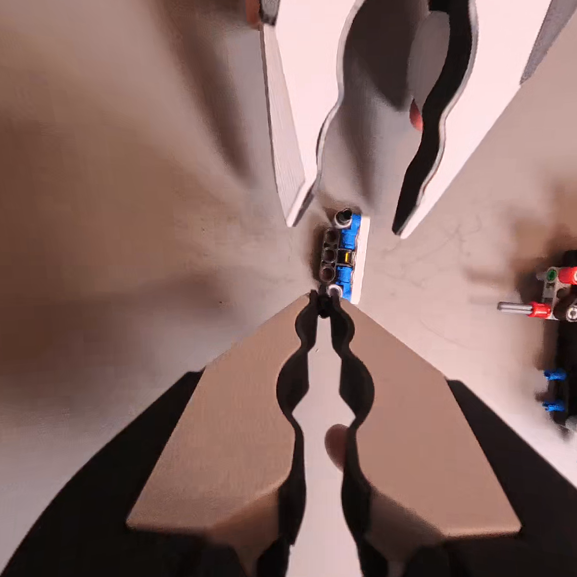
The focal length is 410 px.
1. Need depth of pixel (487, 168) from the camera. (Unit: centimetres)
18.9 centimetres
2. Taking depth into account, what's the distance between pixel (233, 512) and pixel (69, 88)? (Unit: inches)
7.1 inches
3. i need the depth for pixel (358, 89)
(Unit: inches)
7.3 inches
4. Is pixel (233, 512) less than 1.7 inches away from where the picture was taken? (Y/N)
N
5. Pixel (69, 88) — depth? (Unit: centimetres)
18.1 centimetres
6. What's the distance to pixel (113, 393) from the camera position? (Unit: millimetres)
179 millimetres
